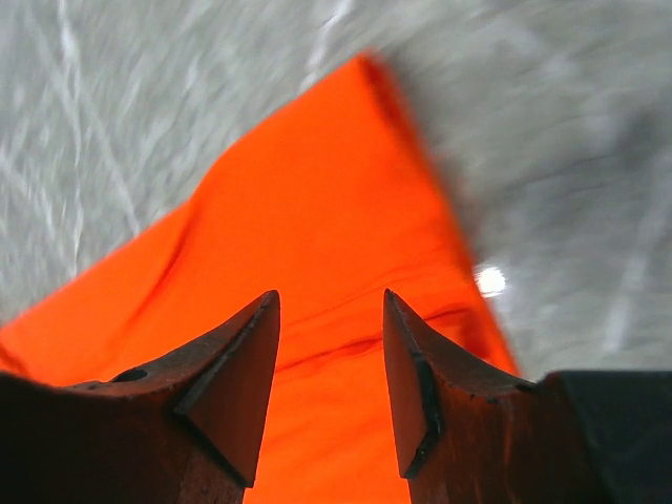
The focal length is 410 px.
What's the straight-line gap from fingertip to the orange cloth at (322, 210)? -> roughly 7 cm
